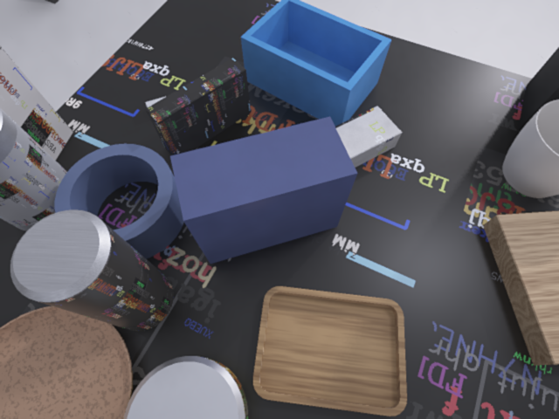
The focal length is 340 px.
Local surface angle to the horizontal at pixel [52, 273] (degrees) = 0
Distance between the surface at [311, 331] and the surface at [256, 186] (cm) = 13.5
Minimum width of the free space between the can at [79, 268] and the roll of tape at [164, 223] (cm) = 1.2
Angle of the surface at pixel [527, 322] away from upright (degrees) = 0
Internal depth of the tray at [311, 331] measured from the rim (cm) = 0.8
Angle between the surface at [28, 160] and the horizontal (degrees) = 90
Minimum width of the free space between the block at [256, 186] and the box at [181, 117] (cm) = 6.9
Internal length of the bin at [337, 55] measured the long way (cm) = 12.0
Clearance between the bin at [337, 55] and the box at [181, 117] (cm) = 3.2
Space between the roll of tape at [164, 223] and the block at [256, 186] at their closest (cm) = 1.3
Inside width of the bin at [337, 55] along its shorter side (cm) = 7.4
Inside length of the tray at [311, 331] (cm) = 10.8
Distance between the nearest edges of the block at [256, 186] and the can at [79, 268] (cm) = 3.8
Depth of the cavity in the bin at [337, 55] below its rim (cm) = 5.3
